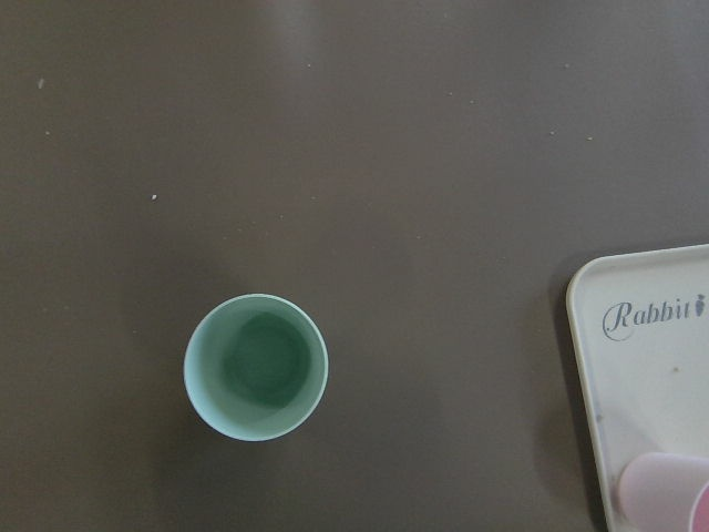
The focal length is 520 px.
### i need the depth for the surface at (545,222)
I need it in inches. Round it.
15 in or so.

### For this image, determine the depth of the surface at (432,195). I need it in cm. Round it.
Estimated at 38 cm.

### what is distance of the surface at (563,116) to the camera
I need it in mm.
Somewhere near 403 mm.

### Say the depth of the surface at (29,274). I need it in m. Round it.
Roughly 0.35 m from the viewpoint.

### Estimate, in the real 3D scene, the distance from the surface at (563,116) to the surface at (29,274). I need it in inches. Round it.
Best guess: 16 in.

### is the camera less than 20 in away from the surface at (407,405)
yes

